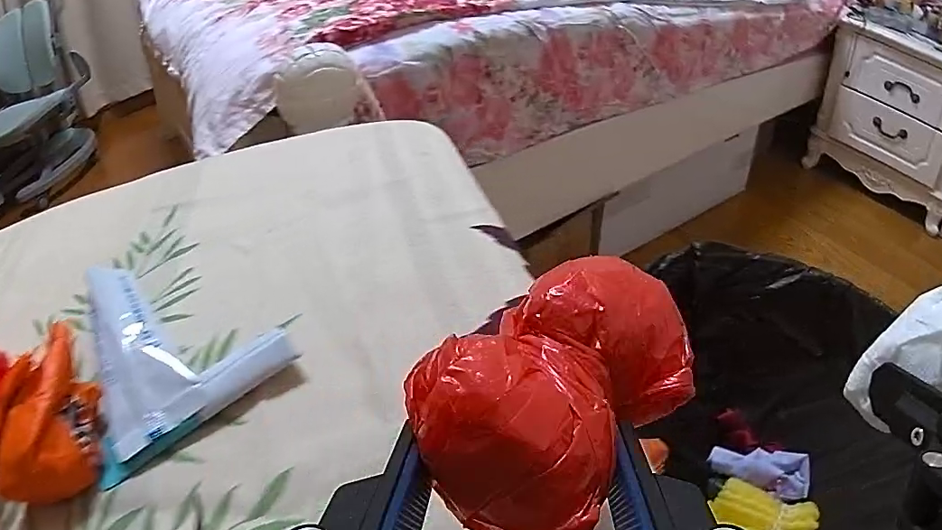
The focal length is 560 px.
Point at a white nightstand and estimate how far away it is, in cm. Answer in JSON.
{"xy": [902, 109], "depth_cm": 132.7}
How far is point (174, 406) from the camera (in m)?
0.169
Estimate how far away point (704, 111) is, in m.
1.114
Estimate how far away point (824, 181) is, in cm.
162.4
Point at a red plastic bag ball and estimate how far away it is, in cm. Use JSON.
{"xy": [510, 419], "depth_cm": 9.1}
